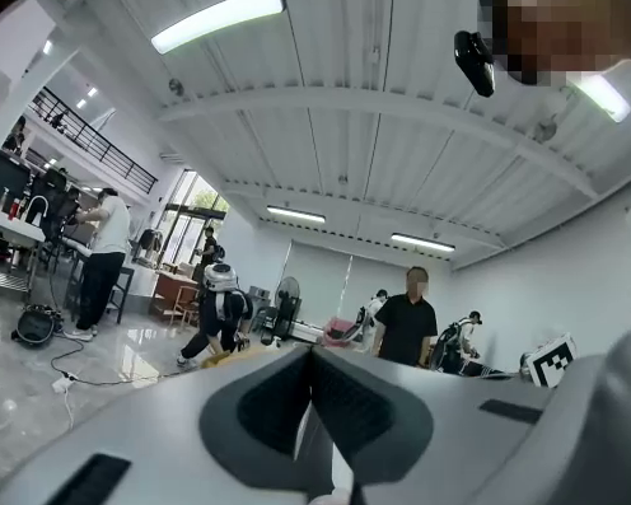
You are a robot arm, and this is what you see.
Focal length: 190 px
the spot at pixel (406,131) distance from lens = 1.65 meters
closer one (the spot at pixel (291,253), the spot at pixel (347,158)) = the spot at pixel (347,158)
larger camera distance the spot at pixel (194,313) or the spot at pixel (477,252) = the spot at pixel (477,252)
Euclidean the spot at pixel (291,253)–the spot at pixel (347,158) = 2.96 meters
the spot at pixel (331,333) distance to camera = 3.94 meters
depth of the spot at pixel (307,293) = 4.58 meters
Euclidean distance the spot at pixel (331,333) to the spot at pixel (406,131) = 3.79 meters
